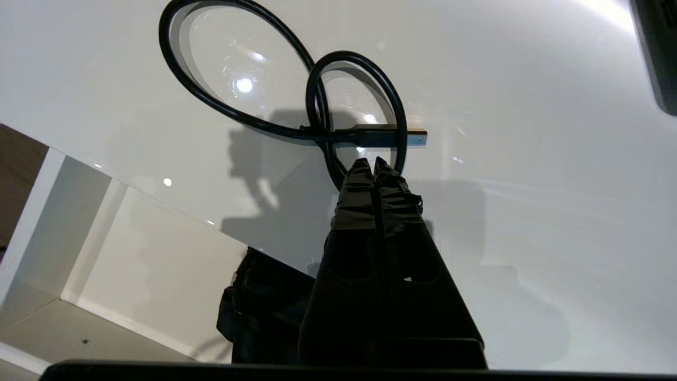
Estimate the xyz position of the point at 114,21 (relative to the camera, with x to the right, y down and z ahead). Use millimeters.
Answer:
(-112, -84, 167)

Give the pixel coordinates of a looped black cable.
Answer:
(296, 114)

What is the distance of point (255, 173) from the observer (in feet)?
0.58

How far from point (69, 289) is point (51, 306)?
18 mm

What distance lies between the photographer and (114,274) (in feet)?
1.00

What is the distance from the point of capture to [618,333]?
0.19 m

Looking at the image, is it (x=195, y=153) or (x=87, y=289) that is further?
(x=87, y=289)

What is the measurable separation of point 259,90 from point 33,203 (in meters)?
0.17

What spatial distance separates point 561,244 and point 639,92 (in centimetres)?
8.7

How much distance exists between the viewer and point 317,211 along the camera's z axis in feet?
0.59

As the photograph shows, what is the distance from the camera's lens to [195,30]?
168 millimetres

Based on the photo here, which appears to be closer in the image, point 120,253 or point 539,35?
point 539,35

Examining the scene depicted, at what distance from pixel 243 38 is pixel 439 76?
3.94 inches

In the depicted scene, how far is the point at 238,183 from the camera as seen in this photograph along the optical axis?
0.18 metres

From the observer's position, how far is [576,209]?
18.0 centimetres

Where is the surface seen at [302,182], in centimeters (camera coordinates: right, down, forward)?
(-2.0, -0.5, 17.7)

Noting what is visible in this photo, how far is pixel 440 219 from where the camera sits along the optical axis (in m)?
0.18
